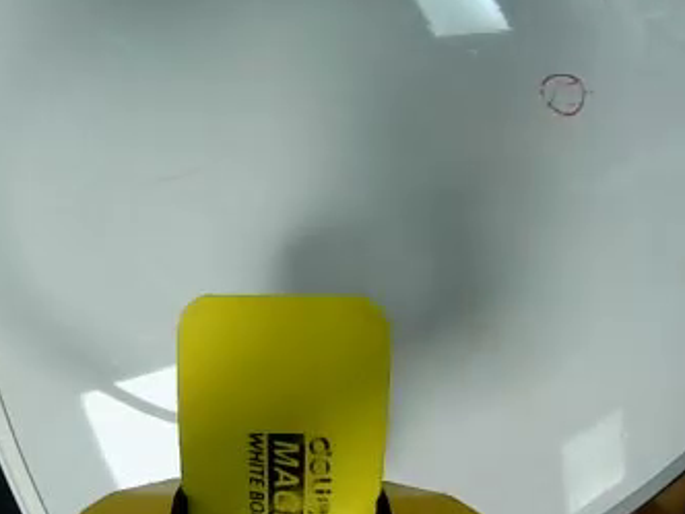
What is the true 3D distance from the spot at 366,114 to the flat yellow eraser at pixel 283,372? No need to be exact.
0.15 m.
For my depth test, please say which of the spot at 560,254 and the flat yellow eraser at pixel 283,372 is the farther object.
The spot at 560,254.
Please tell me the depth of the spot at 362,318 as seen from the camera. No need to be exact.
0.09 m.
